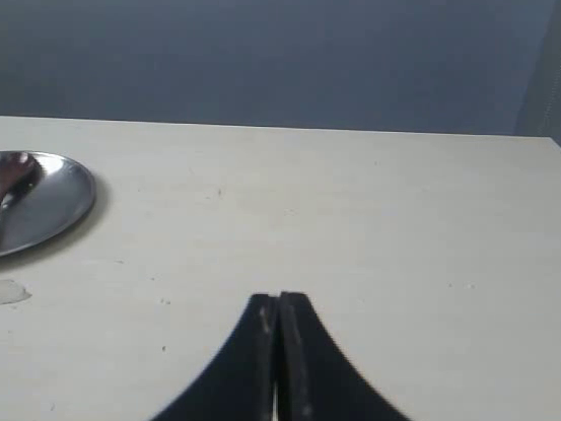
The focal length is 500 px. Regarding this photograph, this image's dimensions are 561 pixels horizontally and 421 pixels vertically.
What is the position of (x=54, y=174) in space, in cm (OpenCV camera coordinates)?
(-24.9, -3.9, 55.5)

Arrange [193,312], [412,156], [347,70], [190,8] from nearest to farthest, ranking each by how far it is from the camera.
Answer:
[193,312] → [412,156] → [190,8] → [347,70]

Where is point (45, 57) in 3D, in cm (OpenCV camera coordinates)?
(-40.4, -26.3, 86.1)

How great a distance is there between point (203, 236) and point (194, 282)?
65 millimetres

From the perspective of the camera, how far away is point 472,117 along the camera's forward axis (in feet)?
3.187

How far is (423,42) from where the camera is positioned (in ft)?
2.888

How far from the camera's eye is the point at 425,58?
0.897m

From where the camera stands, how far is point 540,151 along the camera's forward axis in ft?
2.162

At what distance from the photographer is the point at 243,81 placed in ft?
2.951

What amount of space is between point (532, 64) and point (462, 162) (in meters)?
0.434

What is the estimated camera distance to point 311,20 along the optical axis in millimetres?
847

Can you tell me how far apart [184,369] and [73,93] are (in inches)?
27.47

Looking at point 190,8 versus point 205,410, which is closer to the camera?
point 205,410

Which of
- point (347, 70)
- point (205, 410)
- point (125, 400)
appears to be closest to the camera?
point (205, 410)

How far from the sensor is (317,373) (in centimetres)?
8.2

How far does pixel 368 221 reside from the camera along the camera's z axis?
0.514m

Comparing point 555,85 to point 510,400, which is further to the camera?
point 555,85

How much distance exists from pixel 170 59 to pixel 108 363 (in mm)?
635

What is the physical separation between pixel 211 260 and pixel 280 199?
0.122 m

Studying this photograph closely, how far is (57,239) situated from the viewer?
475 mm

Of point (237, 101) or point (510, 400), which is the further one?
point (237, 101)

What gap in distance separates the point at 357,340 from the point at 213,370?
0.318 meters

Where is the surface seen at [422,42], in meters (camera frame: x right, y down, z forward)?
(0.251, -0.298, 0.880)
